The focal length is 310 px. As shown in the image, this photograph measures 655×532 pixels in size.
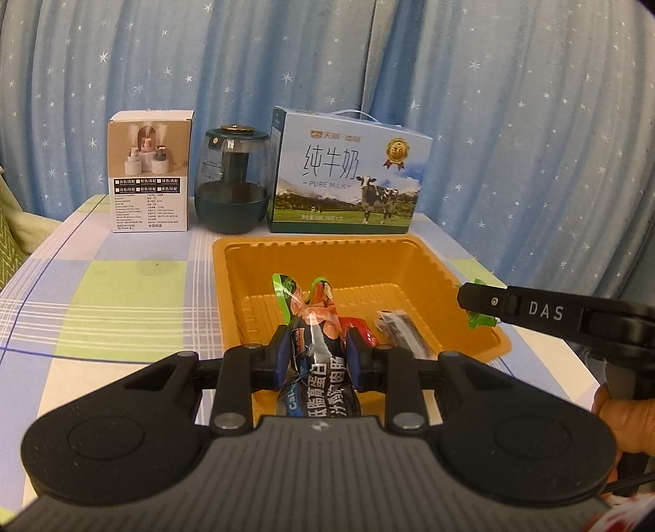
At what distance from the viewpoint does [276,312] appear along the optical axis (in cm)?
34.1

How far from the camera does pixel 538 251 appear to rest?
89.4 cm

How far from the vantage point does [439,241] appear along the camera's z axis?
0.610 metres

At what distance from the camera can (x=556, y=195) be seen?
0.776 m

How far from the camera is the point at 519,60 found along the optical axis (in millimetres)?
545

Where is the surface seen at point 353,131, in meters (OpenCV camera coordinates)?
(0.056, -0.207, 0.462)

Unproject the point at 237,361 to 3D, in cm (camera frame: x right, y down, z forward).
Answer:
(-2.6, 3.2, 9.0)

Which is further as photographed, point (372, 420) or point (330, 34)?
point (330, 34)

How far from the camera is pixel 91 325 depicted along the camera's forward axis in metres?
0.258

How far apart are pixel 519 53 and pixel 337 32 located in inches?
19.52

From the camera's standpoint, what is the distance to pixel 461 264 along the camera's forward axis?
0.534 meters

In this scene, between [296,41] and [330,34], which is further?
[296,41]

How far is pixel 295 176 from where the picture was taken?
475 millimetres

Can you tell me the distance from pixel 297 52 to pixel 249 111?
0.197 m

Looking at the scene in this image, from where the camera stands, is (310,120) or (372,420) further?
(310,120)

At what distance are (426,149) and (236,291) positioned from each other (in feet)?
1.379

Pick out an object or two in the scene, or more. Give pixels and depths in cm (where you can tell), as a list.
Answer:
- blue pure-milk carton (348, 175): 49.9 cm
- orange plastic tray (328, 241): 36.2 cm
- white product box (149, 172): 39.7 cm
- dark sausage packet (315, 368): 13.2 cm
- black-and-clear packet (403, 333)
- checked cloth (123, 294): 31.2 cm

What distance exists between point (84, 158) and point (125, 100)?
24.1 cm
